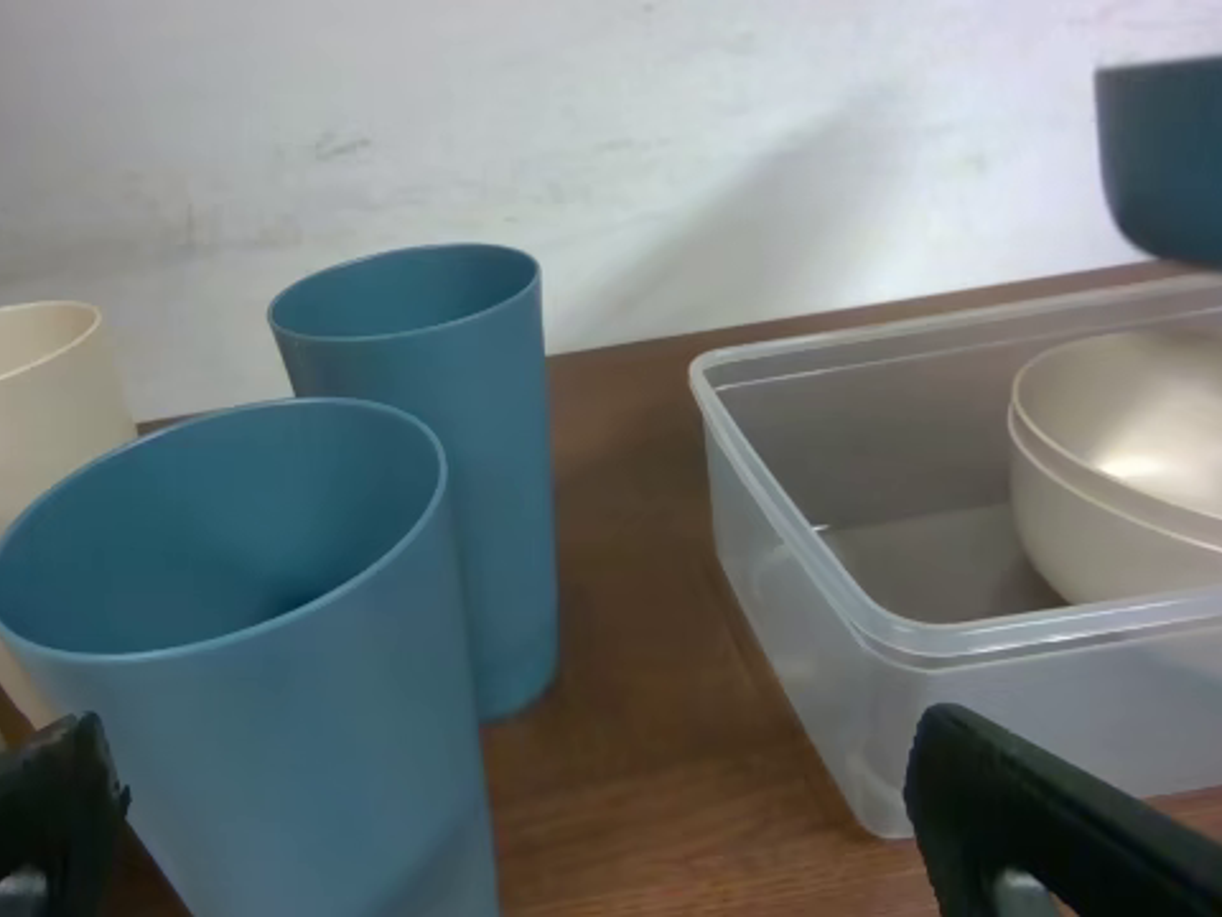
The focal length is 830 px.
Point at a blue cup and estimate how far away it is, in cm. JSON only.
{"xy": [227, 599], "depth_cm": 23.0}
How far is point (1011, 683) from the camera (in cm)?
22.1
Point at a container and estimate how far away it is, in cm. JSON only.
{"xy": [1167, 686], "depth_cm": 23.3}
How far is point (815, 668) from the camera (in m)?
0.27
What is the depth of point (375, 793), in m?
0.17
